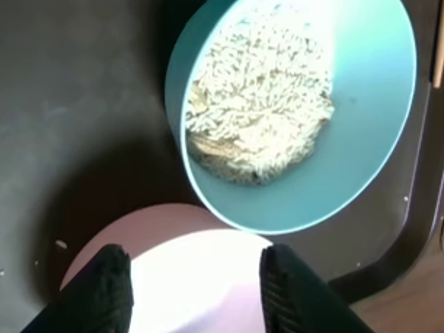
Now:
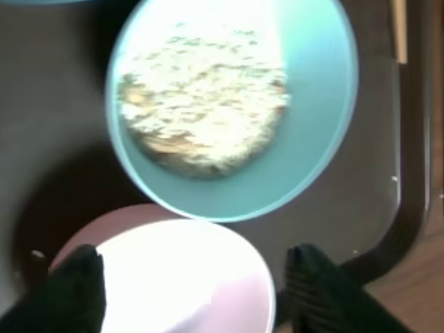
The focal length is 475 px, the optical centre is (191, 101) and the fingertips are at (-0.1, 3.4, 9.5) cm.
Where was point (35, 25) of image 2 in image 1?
[97, 8]
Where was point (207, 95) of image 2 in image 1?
[260, 100]
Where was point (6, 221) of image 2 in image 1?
[34, 208]
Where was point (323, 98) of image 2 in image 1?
[371, 116]
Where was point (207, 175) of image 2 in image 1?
[246, 181]
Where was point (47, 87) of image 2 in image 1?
[99, 74]
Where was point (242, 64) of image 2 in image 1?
[297, 72]
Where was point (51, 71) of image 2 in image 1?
[105, 58]
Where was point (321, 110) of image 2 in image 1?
[369, 129]
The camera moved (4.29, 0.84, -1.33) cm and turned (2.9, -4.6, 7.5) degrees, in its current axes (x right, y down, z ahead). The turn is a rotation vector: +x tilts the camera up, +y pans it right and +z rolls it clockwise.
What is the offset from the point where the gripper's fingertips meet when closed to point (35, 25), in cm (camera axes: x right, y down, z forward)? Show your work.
Same point in image 1: (97, 8)
Lens distortion: small
Corrected for the turn = (97, 8) rotated by (-2.9, 4.6, -7.5) degrees = (127, 44)
Shift in x = 127 - 35 = 92 px
Pixels from centre = 127 - 191 = -64 px
Depth = (focal length × move right - pixels from centre × move ahead) / shift = (475 × 4.29 - (-64) × (-1.33)) / 92 = (2037.75 - 85.12) / 92 = 1952.63 / 92 = 21.2 cm
Right of the camera = (x - centre x) × depth / focal length = (35 - 191) × 21.2 / 475 = -7.0 cm
Down from the camera = (y - centre y) × depth / focal length = (25 - 101) × 21.2 / 475 = -3.4 cm
From the fingertips = (right, down, depth) - fingertips = (-7.0, -3.4, 21.2) - (-0.1, 3.4, 9.5) = (-6.9, -6.8, 11.7) cm
Would the fingertips close on that exact spot? no
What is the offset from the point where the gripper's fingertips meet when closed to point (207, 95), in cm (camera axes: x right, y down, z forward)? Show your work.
Same point in image 1: (260, 100)
Lens distortion: small
Corrected for the turn = (260, 100) rotated by (-2.9, 4.6, -7.5) degrees = (300, 113)
Shift in x = 300 - 207 = 93 px
Pixels from centre = 300 - 191 = 109 px
Depth = (focal length × move right - pixels from centre × move ahead) / shift = (475 × 4.29 - 109 × (-1.33)) / 93 = (2037.75 - (-144.97)) / 93 = 2182.72 / 93 = 23.5 cm
Right of the camera = (x - centre x) × depth / focal length = (207 - 191) × 23.5 / 475 = 0.8 cm
Down from the camera = (y - centre y) × depth / focal length = (95 - 101) × 23.5 / 475 = -0.3 cm
From the fingertips = (right, down, depth) - fingertips = (0.8, -0.3, 23.5) - (-0.1, 3.4, 9.5) = (0.9, -3.7, 14.0) cm
Would the fingertips close on that exact spot? no
